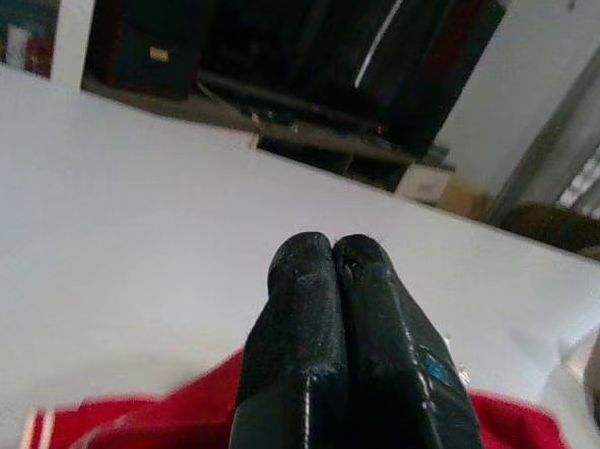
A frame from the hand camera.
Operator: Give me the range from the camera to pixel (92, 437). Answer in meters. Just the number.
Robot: 0.123
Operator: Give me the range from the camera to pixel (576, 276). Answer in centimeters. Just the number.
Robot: 77.9
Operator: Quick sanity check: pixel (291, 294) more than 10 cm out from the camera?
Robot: No
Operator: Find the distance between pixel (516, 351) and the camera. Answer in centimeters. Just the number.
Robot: 40.2
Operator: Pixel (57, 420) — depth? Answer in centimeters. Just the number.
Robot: 15.3
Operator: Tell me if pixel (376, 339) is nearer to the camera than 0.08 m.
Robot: Yes
